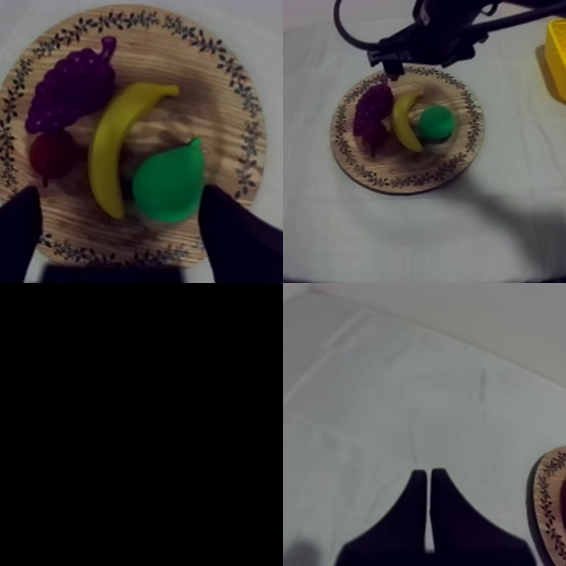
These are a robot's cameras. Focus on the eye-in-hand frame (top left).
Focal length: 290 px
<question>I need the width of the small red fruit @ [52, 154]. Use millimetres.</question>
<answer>roughly 52 mm</answer>
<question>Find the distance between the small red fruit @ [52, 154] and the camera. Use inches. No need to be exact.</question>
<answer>Depth: 11 in.</answer>
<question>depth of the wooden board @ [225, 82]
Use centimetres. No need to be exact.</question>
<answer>Somewhere near 30 cm.</answer>
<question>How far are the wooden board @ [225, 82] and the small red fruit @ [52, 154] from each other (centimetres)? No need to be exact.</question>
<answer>It's about 19 cm.</answer>
